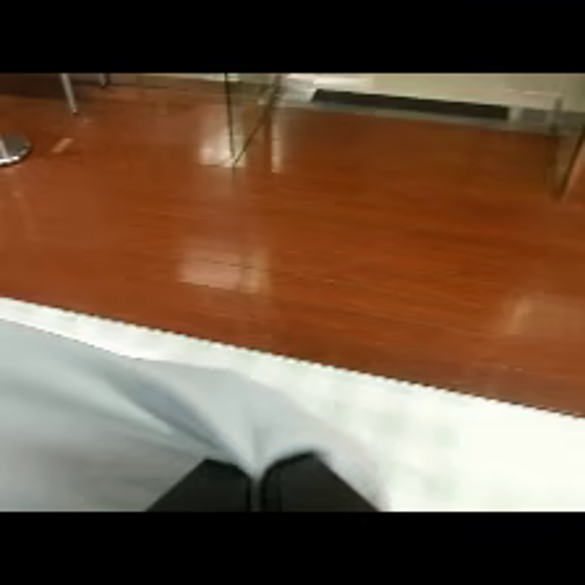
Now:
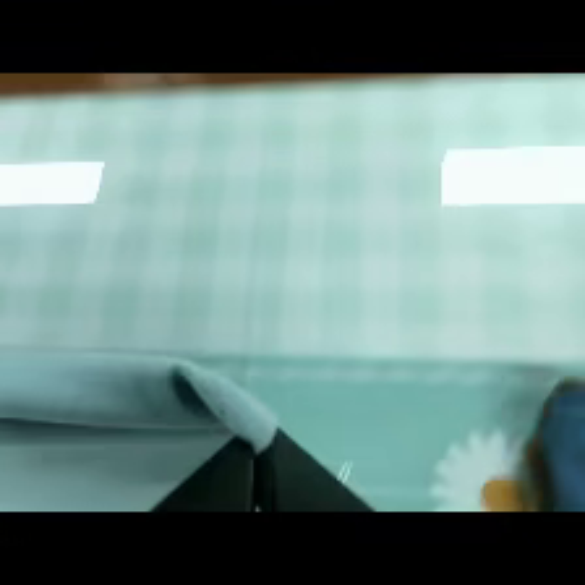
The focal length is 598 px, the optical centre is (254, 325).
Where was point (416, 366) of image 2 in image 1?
out of view
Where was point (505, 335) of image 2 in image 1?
out of view
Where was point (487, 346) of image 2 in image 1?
out of view
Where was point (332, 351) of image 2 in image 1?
out of view
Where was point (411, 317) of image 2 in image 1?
out of view
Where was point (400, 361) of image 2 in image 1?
out of view
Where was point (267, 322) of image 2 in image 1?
out of view
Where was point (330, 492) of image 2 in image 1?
on the gripper
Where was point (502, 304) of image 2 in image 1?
out of view
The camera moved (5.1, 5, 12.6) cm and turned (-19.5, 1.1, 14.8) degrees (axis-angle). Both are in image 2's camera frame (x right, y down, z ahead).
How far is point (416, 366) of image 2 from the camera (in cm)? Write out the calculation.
Match in image 1: out of view, so can't triangulate
Estimated depth ~ 57.0 cm
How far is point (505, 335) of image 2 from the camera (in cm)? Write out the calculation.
Match in image 1: out of view, so can't triangulate
Estimated depth ~ 56.5 cm
